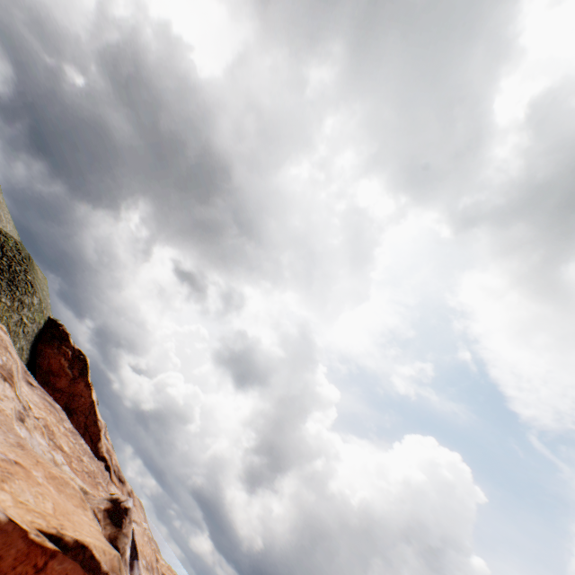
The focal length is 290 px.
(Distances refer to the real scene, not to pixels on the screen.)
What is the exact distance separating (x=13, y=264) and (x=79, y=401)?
23.5m

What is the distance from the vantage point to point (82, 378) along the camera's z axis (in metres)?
48.1

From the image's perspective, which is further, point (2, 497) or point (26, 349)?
point (26, 349)

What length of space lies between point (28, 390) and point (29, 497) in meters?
28.3

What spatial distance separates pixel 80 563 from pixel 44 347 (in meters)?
50.1

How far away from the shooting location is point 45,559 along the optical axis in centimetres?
852

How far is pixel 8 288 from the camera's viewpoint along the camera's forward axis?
40.5 meters

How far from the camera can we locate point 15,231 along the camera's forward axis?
7550cm

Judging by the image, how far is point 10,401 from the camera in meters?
16.6

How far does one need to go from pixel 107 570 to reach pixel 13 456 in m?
5.69

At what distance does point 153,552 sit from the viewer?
32062mm

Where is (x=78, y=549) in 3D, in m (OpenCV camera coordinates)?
(-6.79, 8.52, 9.35)

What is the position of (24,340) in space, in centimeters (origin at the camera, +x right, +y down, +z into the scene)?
(-3868, 787, 4231)

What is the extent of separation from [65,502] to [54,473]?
6.36 feet

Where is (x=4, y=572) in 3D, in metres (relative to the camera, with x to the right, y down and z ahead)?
(-7.73, 7.78, 7.84)

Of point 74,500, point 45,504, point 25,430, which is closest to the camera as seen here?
point 45,504

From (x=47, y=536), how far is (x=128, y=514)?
2007 cm

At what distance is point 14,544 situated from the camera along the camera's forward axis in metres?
8.02

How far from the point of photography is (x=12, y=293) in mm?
40750

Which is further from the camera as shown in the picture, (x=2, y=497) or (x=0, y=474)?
(x=0, y=474)

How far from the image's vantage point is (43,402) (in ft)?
105

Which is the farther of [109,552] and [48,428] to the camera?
[48,428]

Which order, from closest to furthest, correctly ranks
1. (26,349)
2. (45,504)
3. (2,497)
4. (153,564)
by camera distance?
(2,497), (45,504), (153,564), (26,349)
